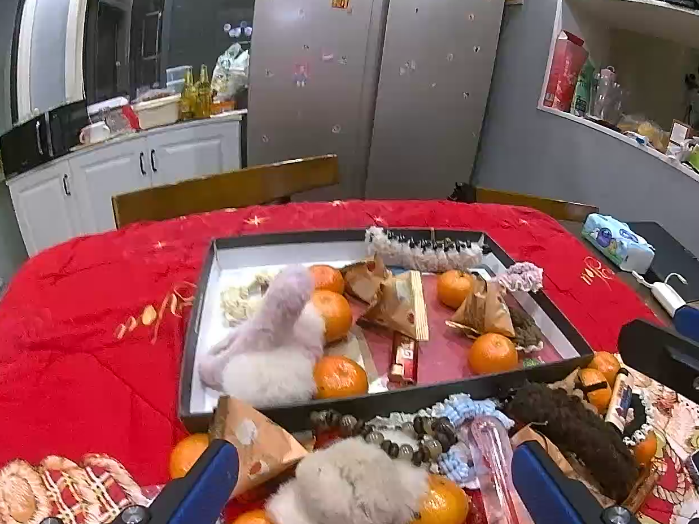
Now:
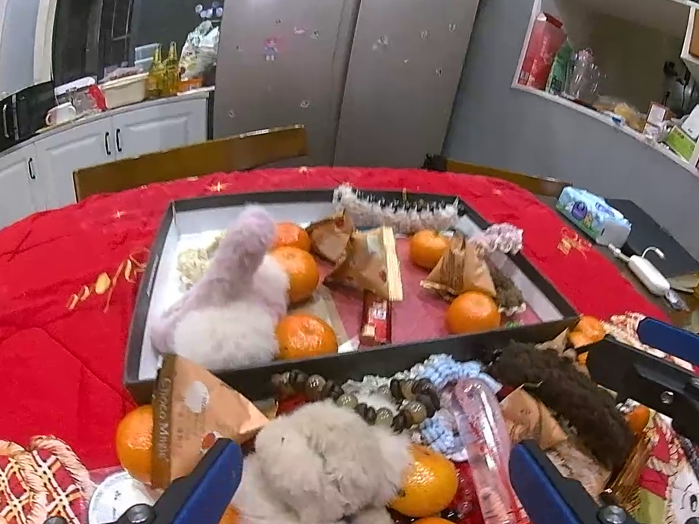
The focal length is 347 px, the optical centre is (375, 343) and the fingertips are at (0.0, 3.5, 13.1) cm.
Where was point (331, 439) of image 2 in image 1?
[359, 471]
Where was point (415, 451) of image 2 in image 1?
[432, 481]
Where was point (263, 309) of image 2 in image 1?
[302, 353]
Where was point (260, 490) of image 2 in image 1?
[300, 511]
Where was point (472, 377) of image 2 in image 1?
[487, 414]
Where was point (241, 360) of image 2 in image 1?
[284, 400]
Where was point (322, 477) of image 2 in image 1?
[351, 502]
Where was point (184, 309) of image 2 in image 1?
[231, 350]
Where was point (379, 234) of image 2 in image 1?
[408, 279]
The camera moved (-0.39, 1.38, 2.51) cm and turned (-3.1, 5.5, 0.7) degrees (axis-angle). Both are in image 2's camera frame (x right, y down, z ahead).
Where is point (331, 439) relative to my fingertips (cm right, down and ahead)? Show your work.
In image 1: (359, 471)
Lens distortion: too large to triangulate
Depth ≈ 12.5 cm
Right of the camera = (x - centre x) × depth / focal length = (331 - 375) × 12.5 / 347 = -1.6 cm
Down from the camera = (y - centre y) × depth / focal length = (439 - 343) × 12.5 / 347 = 3.5 cm
Offset = (right, down, depth) - fingertips = (-1.6, 3.5, 12.5) - (0.0, 3.5, 13.1) = (-1.6, 0.0, -0.6) cm
Would closing now pinch that exact spot? yes
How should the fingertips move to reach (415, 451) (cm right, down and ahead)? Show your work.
In image 1: (432, 481)
Lens distortion: too large to triangulate
Depth ≈ 15.3 cm
Right of the camera ≈ 1.9 cm
Down from the camera ≈ 5.0 cm
Offset = (right, down, depth) - fingertips = (1.9, 5.0, 15.3) - (0.0, 3.5, 13.1) = (1.9, 1.5, 2.2) cm
Would closing now pinch that exact spot? no
